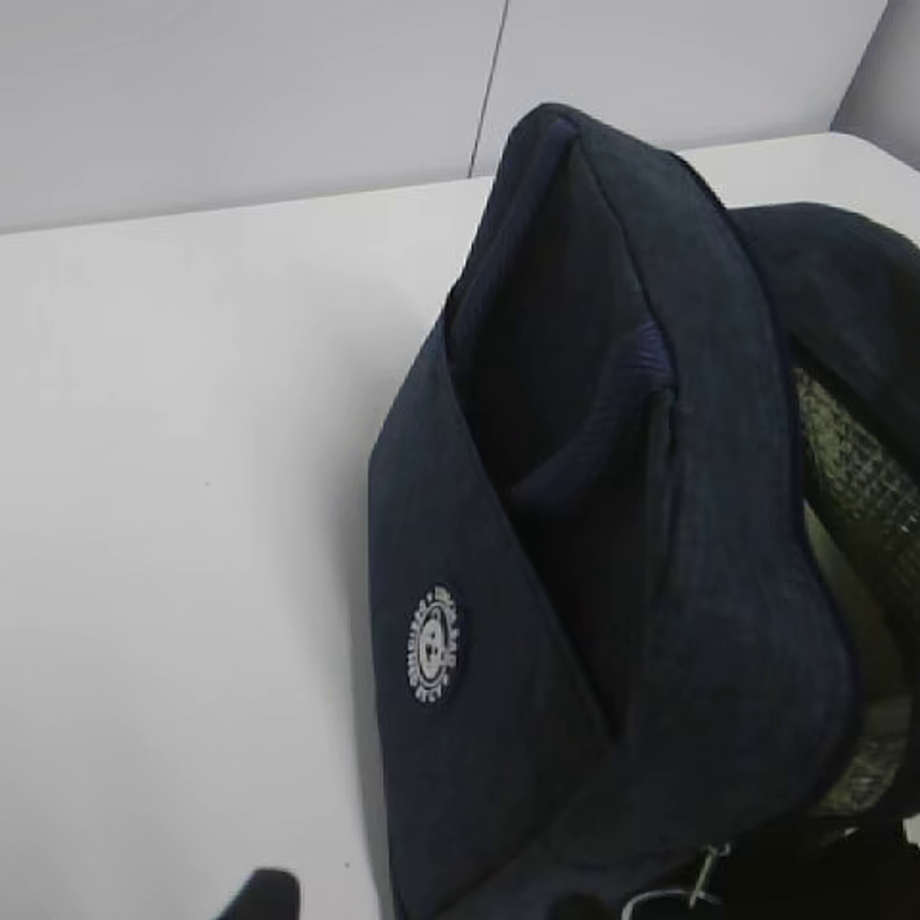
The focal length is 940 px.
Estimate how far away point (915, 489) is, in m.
0.285
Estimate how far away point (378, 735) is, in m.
0.322
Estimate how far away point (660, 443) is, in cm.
21.3
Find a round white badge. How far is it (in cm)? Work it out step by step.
Pixel: (434, 646)
Edge pixels: (433, 589), (433, 702)
Size in the image = 702 − 589 = 113 px
Actual size ≈ 3.3 cm
Distance from the camera = focal length × actual size ÷ size in the image = 940 × 3.3 ÷ 113 = 27.5 cm
